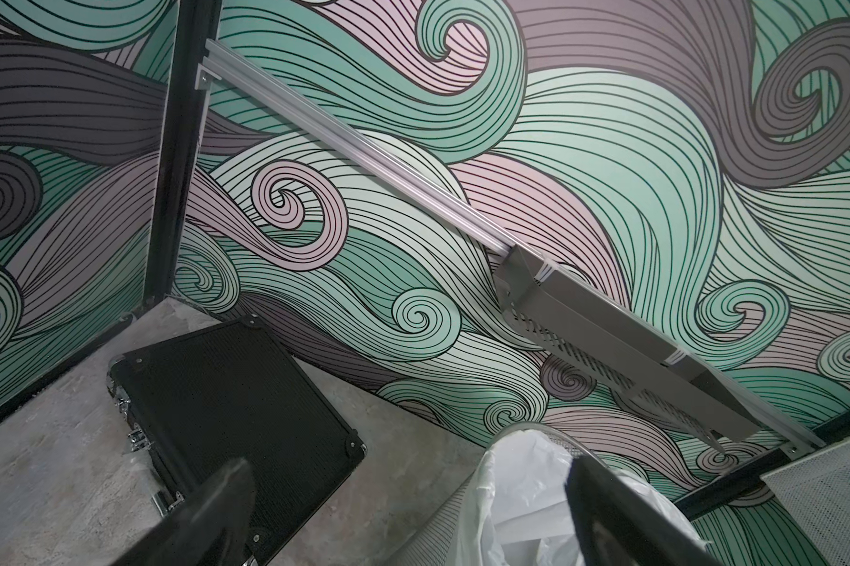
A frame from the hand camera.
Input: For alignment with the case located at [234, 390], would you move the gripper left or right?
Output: Left
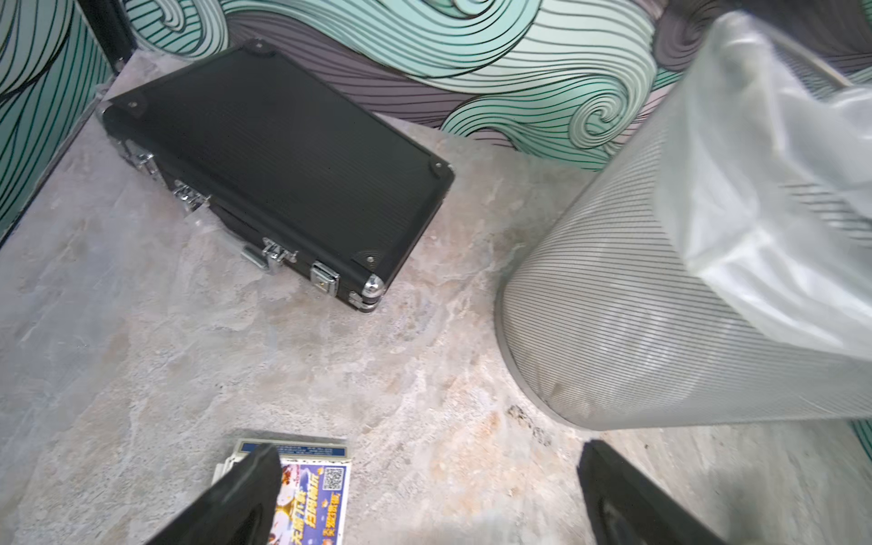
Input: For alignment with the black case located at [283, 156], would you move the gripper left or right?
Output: Left
